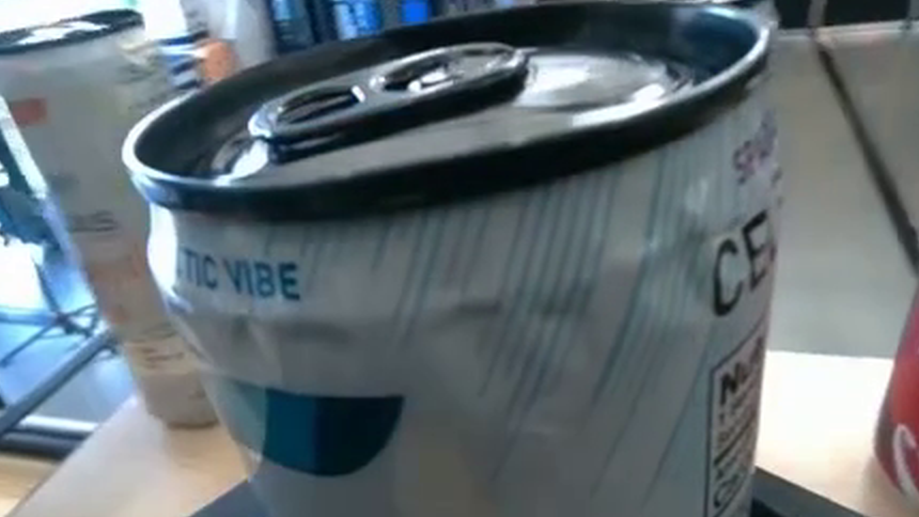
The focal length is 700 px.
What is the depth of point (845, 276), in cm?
220.0
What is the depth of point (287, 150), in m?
0.065
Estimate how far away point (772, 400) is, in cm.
26.8
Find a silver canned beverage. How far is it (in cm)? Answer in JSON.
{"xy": [464, 197], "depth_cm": 4.9}
